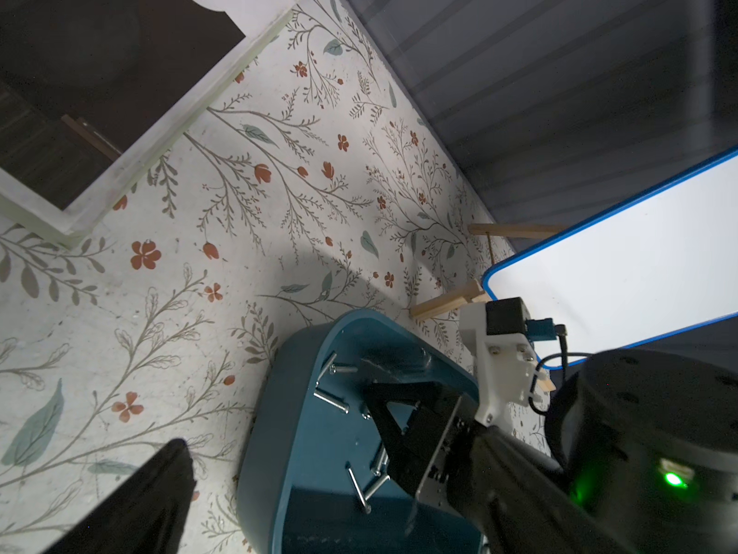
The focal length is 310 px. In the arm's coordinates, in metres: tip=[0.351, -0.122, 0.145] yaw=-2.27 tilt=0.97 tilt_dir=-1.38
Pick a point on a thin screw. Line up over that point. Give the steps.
Thin screw: at (362, 499)
Spot straight below the gripper: (186, 404)
Gap right in the image: about 0.148 m
Gap up in the image: about -0.082 m
Image right, in the arm's axes = (cos(yaw), sin(yaw)) = (cos(-2.27), sin(-2.27)) = (-0.644, -0.765)
Image up, in the arm's axes = (-sin(yaw), cos(yaw)) = (0.765, -0.644)
Move = gap right * image right + gap up * image up = 0.148 * (-0.644, -0.765) + (-0.082) * (0.765, -0.644) = (-0.158, -0.060) m
Target = tip + move = (0.351, -0.122) + (-0.158, -0.060) = (0.193, -0.182) m
Length of the move = sqrt((-0.158)^2 + (-0.060)^2) = 0.169 m
Lined up before the move (within 0.02 m)? 0.169 >= 0.02, so no
